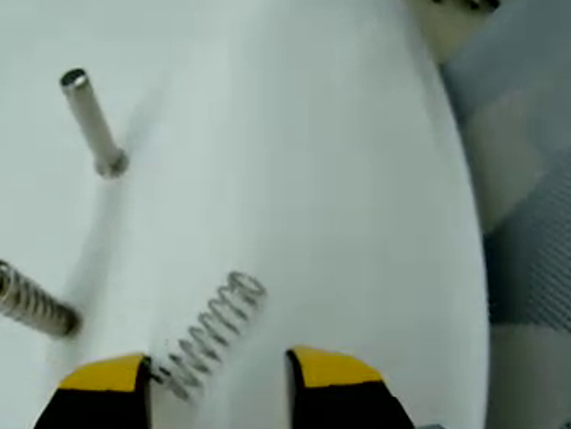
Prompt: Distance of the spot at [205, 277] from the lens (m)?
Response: 0.141 metres.

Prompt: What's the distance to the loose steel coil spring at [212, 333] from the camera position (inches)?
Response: 5.2 inches.

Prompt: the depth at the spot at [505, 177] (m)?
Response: 0.191 metres.

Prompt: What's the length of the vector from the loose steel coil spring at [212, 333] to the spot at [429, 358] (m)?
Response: 0.090 metres.

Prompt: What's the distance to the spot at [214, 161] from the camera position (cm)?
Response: 16.8 centimetres.

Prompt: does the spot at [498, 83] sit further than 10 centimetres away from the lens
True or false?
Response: True.

